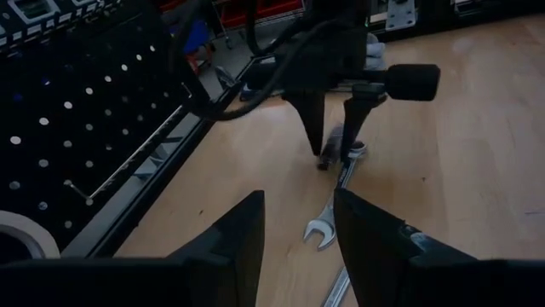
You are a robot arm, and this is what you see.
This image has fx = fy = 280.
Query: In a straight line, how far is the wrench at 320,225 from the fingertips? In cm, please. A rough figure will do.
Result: 16 cm.
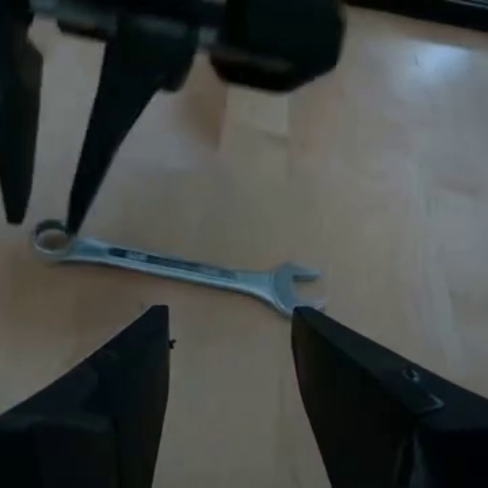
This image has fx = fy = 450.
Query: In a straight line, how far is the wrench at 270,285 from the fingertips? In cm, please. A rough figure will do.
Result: 11 cm.
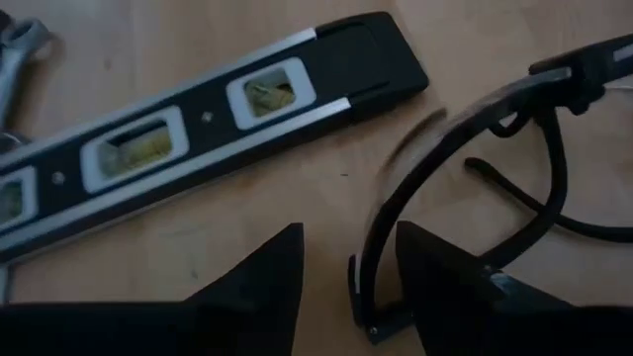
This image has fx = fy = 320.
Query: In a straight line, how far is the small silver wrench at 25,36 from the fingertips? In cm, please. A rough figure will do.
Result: 21 cm.
